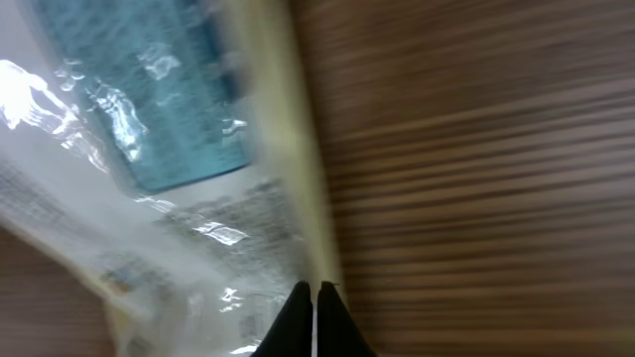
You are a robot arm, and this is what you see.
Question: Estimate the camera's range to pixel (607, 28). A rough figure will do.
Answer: 7 centimeters

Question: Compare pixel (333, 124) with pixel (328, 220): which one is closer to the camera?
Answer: Pixel (333, 124)

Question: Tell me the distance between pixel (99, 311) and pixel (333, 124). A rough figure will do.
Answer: 19 centimeters

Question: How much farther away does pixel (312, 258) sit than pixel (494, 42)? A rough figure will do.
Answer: 5 centimeters

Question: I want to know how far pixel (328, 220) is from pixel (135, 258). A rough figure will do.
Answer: 9 centimeters

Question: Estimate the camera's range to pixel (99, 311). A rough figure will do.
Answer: 19 centimeters

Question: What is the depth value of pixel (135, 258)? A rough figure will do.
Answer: 14 centimeters

